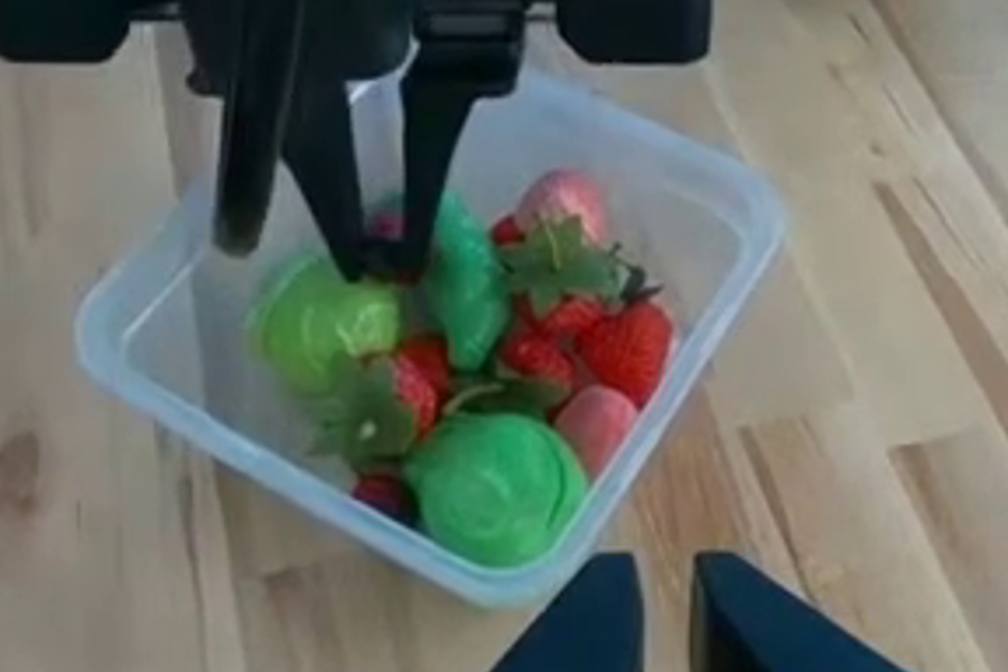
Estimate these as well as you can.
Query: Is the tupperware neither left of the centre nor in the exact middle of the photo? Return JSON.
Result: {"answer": "yes"}
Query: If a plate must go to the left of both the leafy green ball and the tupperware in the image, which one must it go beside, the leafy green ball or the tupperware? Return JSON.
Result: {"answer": "the leafy green ball"}
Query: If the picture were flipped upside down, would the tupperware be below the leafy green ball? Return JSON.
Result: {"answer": "yes"}
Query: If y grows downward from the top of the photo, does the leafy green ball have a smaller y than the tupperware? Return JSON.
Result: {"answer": "no"}
